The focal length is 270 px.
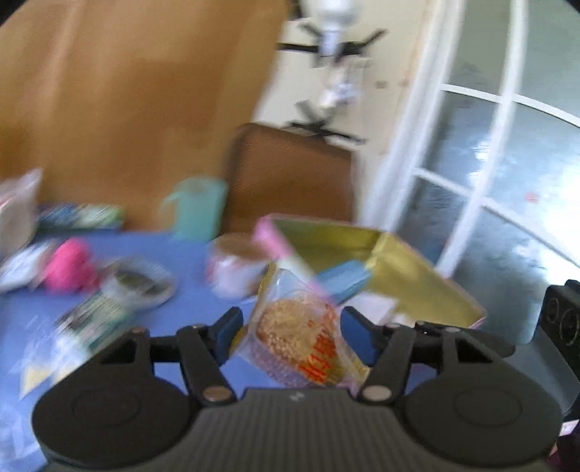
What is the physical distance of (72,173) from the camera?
13.37 inches

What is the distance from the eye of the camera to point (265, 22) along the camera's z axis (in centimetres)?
35.6

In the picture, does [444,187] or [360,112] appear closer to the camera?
[360,112]

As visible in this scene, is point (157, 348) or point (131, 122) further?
point (131, 122)

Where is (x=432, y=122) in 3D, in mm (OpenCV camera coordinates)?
(366, -336, 596)

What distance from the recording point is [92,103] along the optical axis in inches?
11.89

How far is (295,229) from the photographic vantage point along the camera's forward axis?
44.0 centimetres

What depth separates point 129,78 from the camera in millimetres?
314

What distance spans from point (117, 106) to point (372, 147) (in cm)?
55.9

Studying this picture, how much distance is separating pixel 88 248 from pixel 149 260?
0.110m

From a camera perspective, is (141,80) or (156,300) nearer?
(156,300)

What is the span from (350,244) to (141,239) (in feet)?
1.273

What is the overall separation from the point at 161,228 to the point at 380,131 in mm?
541

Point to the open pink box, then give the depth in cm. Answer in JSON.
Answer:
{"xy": [399, 261], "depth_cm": 53.1}

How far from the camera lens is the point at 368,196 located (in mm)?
685

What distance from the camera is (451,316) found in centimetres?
40.9

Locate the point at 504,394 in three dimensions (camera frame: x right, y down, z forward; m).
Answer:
(0.055, 0.038, 0.046)

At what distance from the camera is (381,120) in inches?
22.75
